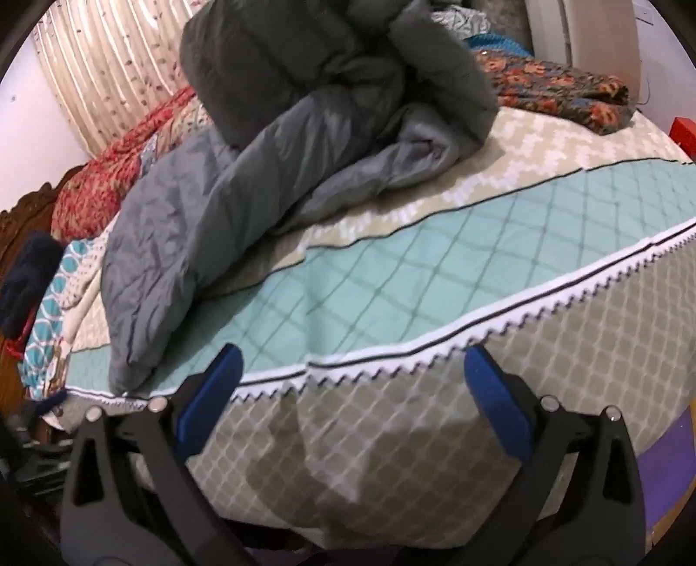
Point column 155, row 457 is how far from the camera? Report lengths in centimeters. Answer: 4.3 centimeters.
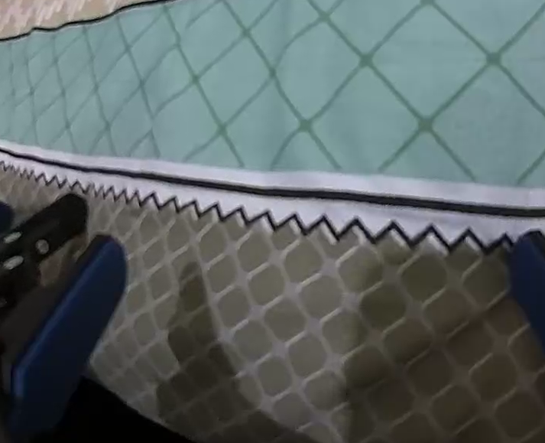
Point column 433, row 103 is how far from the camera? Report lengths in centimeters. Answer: 11.6 centimeters.
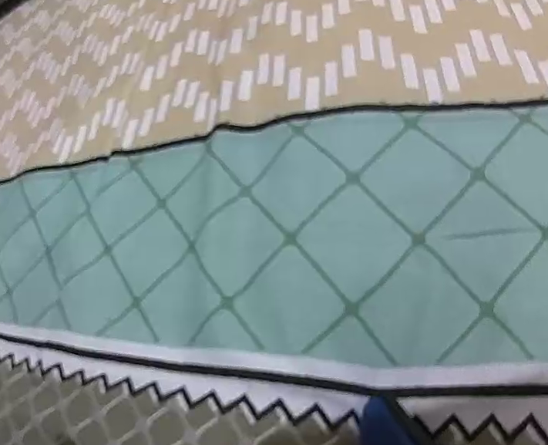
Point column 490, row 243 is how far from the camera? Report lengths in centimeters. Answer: 11.7 centimeters.
